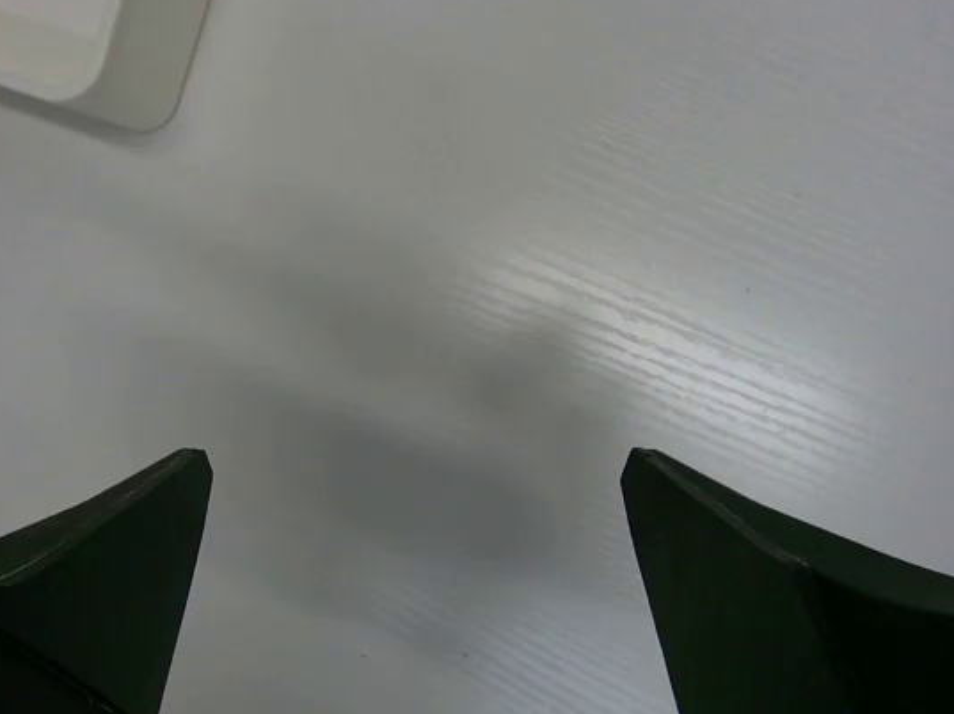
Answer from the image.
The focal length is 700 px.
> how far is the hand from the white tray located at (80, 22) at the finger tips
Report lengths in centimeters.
23.2
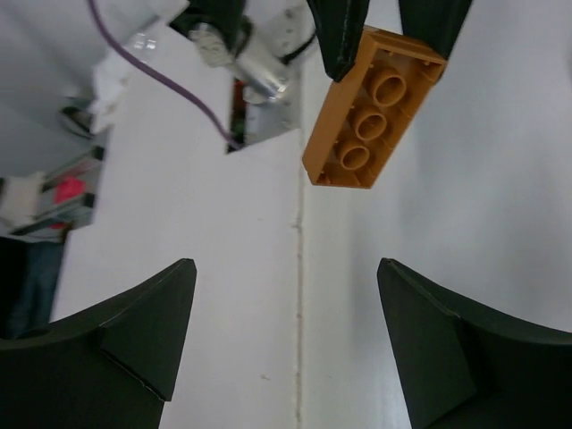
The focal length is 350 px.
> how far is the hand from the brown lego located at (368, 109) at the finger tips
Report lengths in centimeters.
7.3
